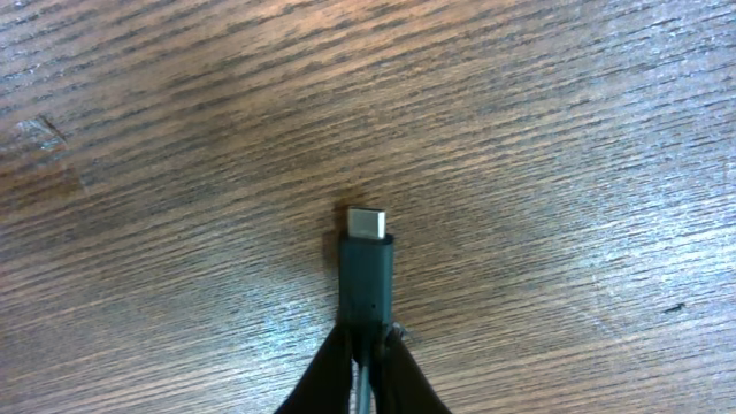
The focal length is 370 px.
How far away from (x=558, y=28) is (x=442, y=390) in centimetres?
9.2

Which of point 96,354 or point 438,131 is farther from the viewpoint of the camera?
point 96,354

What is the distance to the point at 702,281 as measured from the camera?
89 millimetres

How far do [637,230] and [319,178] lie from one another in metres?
0.074

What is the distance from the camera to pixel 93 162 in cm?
8.2

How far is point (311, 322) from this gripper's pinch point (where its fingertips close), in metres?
0.014

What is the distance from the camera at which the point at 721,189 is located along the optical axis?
0.267 ft

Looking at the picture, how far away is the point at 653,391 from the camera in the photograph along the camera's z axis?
0.330 feet

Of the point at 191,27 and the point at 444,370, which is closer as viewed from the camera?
the point at 191,27

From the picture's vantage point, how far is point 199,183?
83 mm

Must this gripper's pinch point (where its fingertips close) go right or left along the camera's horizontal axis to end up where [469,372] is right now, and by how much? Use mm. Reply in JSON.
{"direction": "right", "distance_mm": 28}

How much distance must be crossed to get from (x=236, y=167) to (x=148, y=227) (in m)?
0.027

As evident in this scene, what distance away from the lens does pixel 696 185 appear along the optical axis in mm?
81

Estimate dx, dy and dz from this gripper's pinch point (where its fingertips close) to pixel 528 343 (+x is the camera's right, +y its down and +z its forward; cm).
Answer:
(4.3, 0.1, 0.1)

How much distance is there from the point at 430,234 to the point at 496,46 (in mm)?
41

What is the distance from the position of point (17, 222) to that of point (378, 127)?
8.8cm

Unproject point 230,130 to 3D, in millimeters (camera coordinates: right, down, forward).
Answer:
(-28, -16, 79)

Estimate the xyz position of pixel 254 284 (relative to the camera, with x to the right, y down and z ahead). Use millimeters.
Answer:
(-27, 19, 92)

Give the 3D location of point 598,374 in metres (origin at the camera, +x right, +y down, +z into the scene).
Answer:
(0.063, 0.045, 0.099)

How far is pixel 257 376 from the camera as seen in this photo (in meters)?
0.101

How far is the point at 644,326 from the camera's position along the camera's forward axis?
0.094 metres

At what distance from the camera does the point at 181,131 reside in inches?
3.13

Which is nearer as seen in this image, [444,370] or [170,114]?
[170,114]

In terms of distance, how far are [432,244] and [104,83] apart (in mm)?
78
